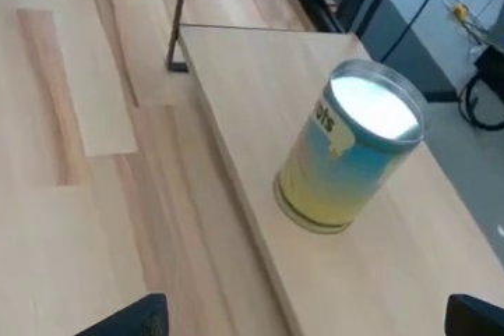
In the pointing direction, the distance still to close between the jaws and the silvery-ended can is 160 millimetres.
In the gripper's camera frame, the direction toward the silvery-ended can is up.
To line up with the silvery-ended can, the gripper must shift right.
